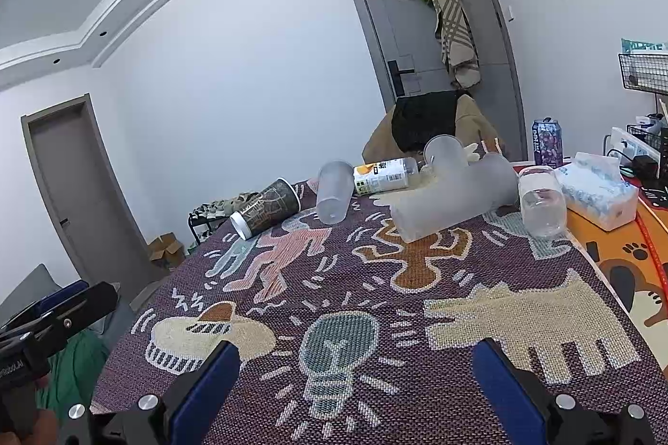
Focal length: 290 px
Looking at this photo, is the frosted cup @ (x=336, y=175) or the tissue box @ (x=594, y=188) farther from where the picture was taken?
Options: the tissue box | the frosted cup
the frosted cup
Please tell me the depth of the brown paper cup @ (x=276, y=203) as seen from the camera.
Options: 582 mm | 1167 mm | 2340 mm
582 mm
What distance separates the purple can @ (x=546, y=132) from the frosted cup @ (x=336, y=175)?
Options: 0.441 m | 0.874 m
0.441 m
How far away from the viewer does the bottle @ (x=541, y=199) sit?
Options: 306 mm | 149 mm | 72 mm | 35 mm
306 mm
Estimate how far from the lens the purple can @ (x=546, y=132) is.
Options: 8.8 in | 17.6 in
17.6 in
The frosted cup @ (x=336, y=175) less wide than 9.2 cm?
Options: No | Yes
Yes
